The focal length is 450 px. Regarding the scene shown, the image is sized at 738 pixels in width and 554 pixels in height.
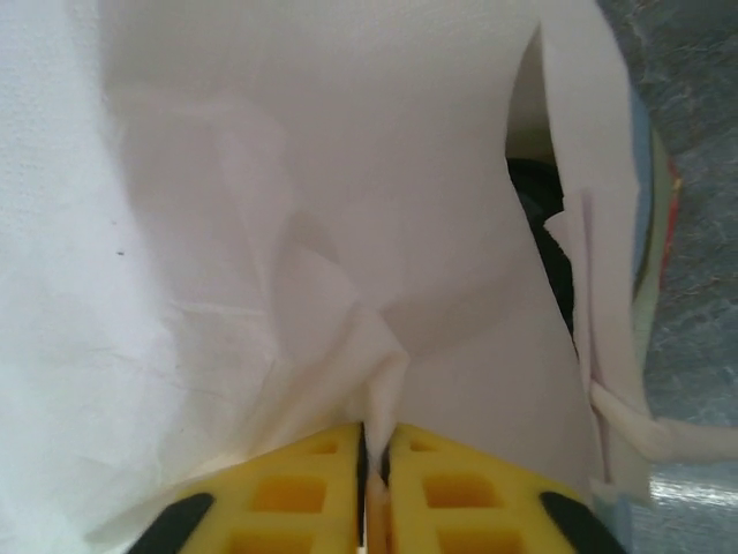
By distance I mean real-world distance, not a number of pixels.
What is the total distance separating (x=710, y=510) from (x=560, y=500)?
11.06 inches

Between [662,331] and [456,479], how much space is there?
25.9cm

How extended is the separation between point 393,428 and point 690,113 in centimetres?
28.1

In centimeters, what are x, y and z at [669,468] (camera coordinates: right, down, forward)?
(17.9, 11.8, 27.1)

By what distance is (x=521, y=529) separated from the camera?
0.057 m

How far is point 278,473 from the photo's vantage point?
0.232 feet

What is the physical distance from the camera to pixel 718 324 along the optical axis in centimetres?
25.5

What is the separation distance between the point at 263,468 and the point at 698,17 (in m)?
0.330

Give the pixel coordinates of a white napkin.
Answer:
(232, 232)

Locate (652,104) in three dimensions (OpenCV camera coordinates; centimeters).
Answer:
(17.0, -10.3, 27.3)

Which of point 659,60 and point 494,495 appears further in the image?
point 659,60

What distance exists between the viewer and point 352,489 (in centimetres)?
6.6

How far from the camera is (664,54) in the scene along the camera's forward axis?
26.8 cm

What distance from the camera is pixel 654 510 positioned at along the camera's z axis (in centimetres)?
27.7

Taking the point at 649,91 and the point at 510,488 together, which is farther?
the point at 649,91

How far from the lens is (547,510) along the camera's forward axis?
60 mm

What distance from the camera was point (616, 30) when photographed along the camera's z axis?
28.4 cm
